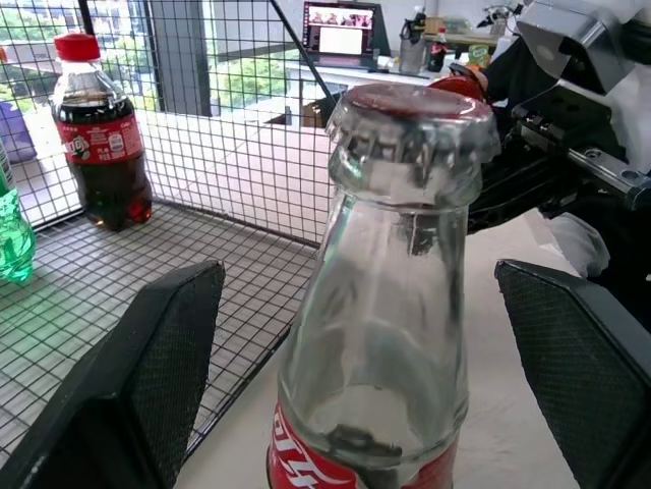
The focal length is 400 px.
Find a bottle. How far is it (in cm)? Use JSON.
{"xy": [94, 114], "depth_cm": 31.6}
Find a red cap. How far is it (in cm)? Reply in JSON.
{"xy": [75, 46], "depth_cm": 29.8}
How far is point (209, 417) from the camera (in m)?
0.216
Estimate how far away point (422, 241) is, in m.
0.087
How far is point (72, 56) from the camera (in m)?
0.300
